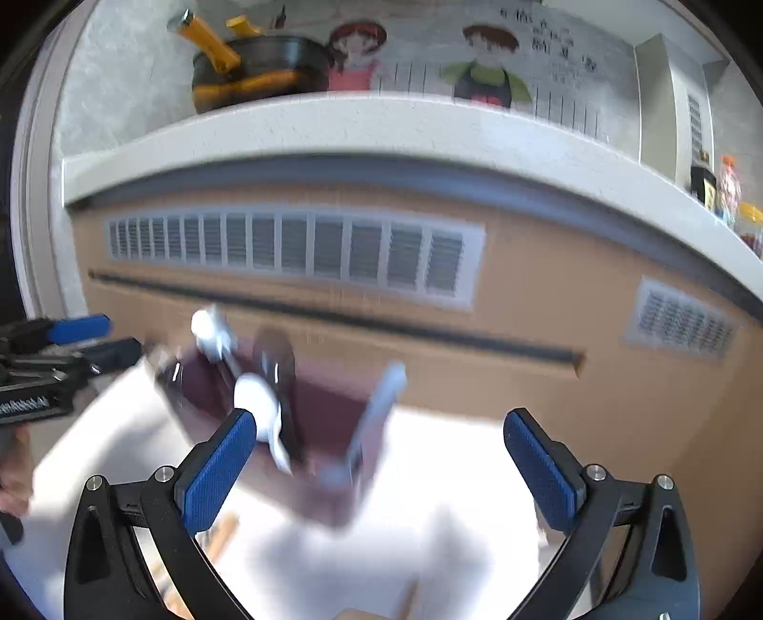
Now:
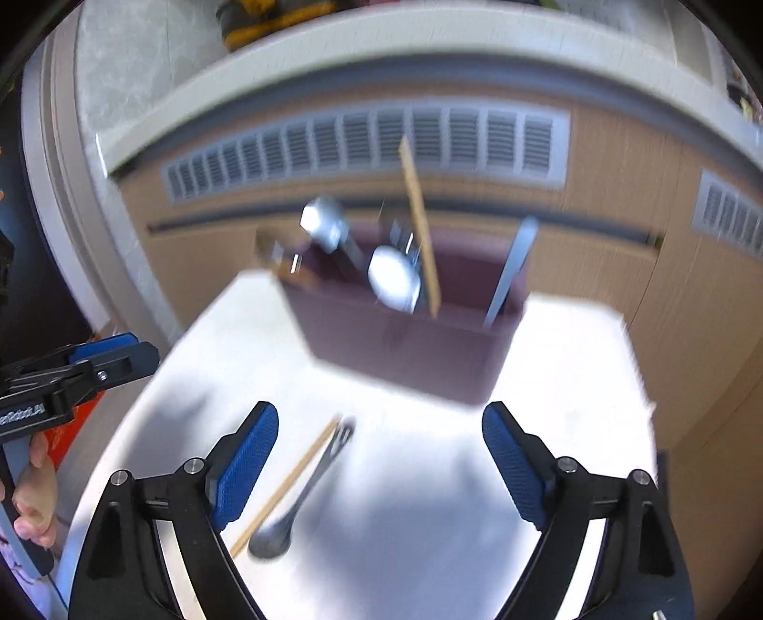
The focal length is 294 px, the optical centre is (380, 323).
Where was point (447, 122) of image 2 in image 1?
[350, 231]
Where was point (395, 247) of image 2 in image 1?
[263, 375]
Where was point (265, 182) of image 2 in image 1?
[184, 265]
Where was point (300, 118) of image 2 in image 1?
[218, 207]
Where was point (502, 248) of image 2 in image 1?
[372, 387]
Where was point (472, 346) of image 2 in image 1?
[313, 492]
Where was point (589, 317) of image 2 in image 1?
[490, 439]
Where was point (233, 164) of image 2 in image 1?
[160, 239]
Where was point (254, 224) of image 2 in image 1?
[174, 302]
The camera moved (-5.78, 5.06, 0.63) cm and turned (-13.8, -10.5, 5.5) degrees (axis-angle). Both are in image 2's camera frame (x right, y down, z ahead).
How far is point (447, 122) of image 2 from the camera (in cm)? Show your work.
Match in image 1: (350, 231)
Lens distortion: too large to triangulate
Estimated depth ≈ 23.5 cm
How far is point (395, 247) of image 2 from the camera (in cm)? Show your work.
Match in image 1: (263, 375)
Lens distortion: too large to triangulate
Estimated depth ≈ 21.7 cm
